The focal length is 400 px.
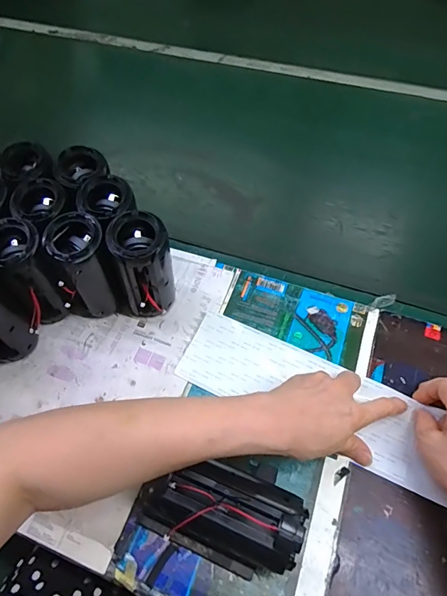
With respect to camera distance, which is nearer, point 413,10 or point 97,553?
point 97,553

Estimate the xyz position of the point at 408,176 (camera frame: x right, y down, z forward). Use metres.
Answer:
(0.399, -0.263, 0.898)

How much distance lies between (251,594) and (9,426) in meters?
0.261

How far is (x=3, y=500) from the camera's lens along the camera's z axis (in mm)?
262

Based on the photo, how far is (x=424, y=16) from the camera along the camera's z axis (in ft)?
4.118

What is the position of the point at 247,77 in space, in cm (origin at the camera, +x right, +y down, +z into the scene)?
(4.5, -43.9, 80.9)

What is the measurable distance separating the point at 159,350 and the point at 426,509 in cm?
32.4

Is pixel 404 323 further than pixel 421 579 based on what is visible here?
Yes

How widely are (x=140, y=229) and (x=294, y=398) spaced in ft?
0.783

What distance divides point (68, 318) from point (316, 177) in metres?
0.641

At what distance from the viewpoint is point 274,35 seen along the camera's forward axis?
1.480m

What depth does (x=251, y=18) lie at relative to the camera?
1458 millimetres

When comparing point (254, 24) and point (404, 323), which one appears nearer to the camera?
point (404, 323)

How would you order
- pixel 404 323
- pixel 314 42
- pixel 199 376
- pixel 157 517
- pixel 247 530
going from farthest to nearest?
pixel 314 42
pixel 404 323
pixel 199 376
pixel 157 517
pixel 247 530

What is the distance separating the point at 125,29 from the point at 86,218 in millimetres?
1535

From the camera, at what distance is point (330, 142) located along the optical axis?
0.872 meters

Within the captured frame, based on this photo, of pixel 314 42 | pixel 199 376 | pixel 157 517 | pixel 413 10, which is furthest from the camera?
pixel 314 42

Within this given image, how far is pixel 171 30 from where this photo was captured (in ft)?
5.057

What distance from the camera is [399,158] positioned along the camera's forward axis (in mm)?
884

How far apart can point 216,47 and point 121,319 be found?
4.623ft

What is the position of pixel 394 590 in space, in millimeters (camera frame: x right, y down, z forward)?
(152, 262, 360)

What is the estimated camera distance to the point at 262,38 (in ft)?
4.891

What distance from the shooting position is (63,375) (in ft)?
1.529
